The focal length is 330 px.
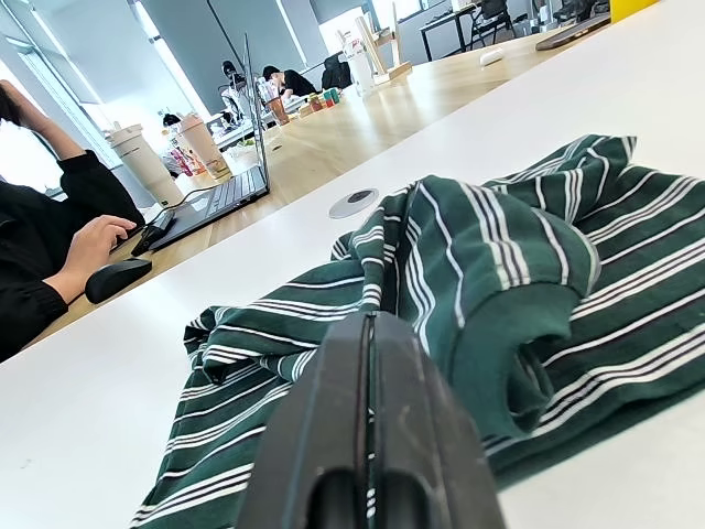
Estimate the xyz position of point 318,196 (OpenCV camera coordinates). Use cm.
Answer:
(-5.3, -11.4, 41.8)

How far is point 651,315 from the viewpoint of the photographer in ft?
0.438

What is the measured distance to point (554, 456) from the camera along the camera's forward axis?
11.5 cm

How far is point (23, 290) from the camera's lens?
0.506m

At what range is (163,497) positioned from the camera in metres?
0.158

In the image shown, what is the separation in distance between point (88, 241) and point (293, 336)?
65.4cm

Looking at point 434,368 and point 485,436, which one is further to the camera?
point 485,436

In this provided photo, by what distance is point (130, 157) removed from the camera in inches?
31.23

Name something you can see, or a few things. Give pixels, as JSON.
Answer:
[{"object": "laptop", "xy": [220, 189]}]

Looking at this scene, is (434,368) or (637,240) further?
(637,240)

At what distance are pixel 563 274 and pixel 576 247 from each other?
0.016m

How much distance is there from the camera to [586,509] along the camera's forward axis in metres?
0.102

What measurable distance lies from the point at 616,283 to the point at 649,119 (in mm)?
191

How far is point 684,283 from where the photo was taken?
0.447 feet

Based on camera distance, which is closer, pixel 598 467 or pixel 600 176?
pixel 598 467

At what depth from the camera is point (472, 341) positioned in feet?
0.367

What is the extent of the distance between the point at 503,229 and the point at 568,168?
0.306 feet

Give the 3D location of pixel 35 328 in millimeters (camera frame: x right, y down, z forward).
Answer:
(-486, 62, 495)
